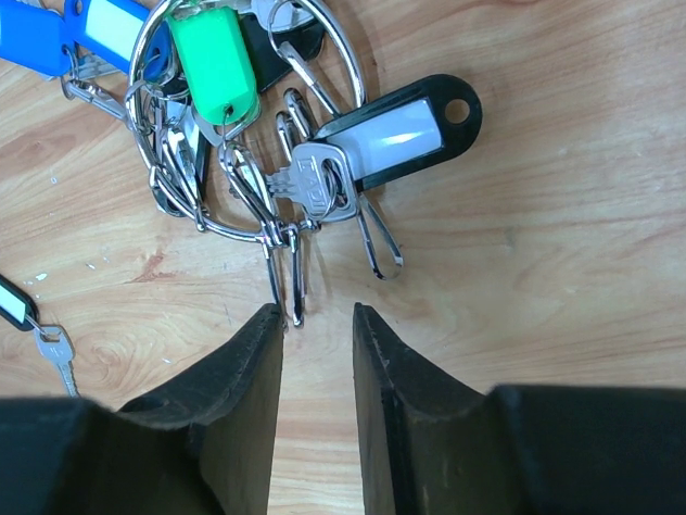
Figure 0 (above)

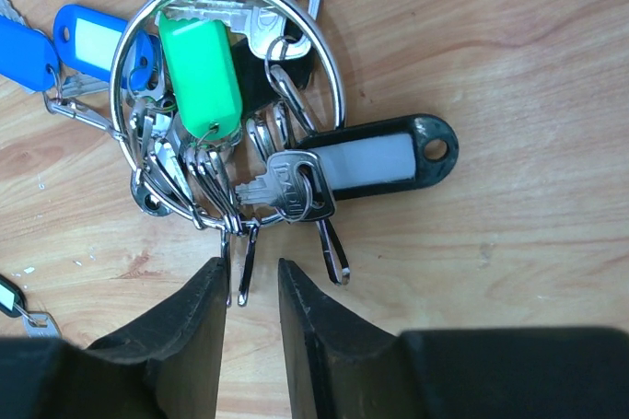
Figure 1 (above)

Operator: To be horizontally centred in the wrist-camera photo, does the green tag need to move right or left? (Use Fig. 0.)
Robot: right
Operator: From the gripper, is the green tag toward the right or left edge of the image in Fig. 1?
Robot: left
